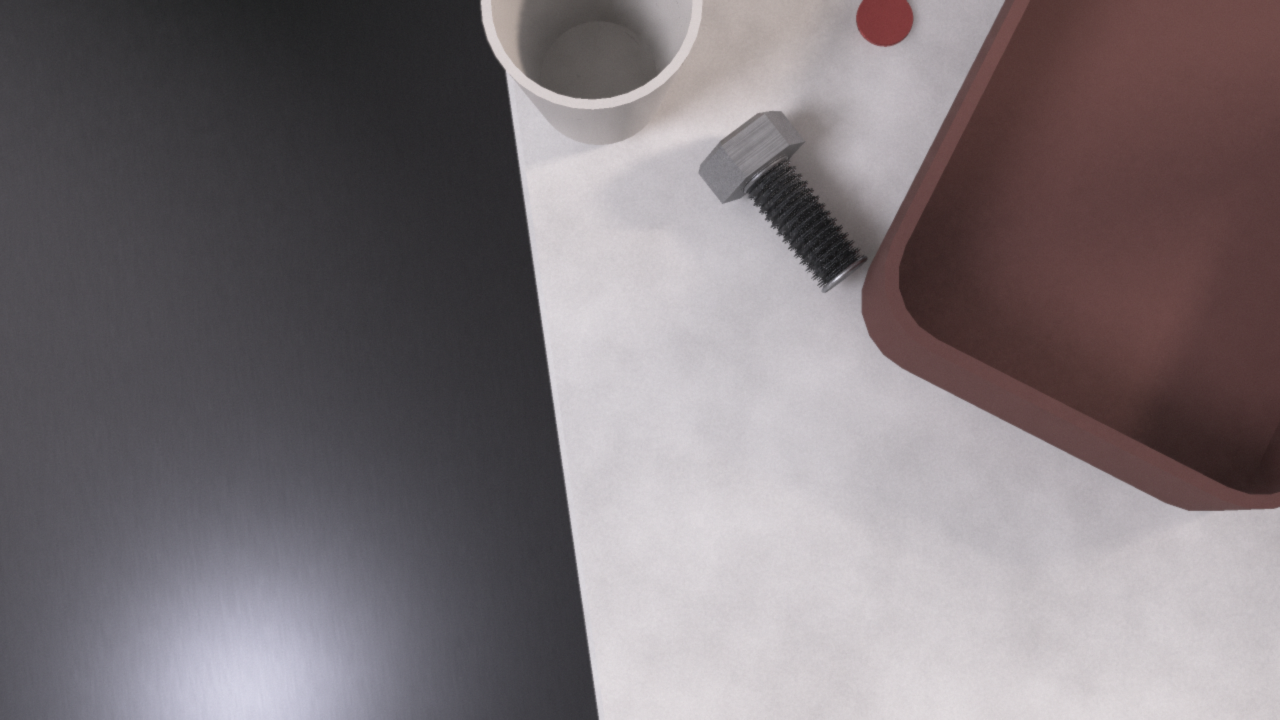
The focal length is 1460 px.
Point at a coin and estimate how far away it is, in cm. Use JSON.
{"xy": [884, 21], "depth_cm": 52.0}
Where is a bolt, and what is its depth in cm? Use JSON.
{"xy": [780, 194], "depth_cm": 49.3}
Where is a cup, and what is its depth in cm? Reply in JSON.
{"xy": [593, 59], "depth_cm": 51.7}
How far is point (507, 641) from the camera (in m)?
1.309
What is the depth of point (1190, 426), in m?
0.501
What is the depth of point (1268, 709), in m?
0.494
